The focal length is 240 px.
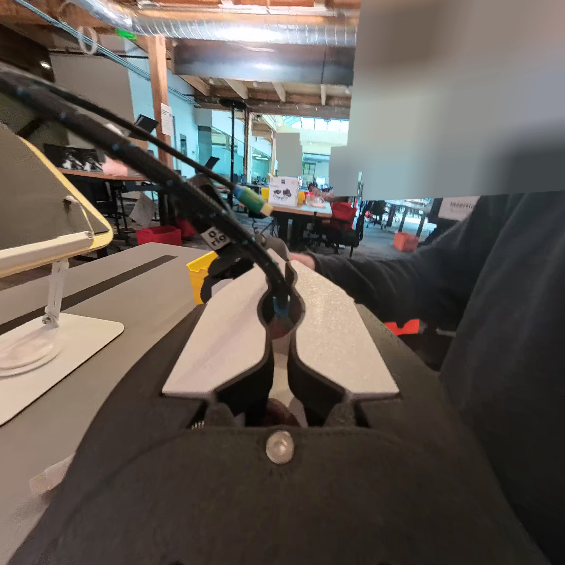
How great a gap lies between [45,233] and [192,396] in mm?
425

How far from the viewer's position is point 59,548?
0.124 feet

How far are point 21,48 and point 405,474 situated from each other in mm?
8725

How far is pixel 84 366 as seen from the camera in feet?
1.172

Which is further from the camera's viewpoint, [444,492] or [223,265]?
[223,265]

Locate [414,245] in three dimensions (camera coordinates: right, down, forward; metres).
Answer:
(2.448, -0.689, 4.387)

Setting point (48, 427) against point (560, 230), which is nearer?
point (560, 230)

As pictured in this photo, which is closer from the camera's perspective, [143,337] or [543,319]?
[543,319]

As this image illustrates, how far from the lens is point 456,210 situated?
66.0 cm

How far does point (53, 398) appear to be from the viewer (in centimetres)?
30.5

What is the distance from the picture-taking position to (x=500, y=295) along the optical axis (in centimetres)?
24.9

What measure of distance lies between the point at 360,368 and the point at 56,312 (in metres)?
0.537

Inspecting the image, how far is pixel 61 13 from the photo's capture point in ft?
11.898

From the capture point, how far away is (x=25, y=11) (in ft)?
12.105

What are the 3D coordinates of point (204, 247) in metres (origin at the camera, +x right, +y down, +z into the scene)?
(-1.085, -0.484, 3.318)

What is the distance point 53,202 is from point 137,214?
11.881 feet

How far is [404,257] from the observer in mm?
403

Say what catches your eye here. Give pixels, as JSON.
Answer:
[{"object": "hdmi cable", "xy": [171, 180]}]
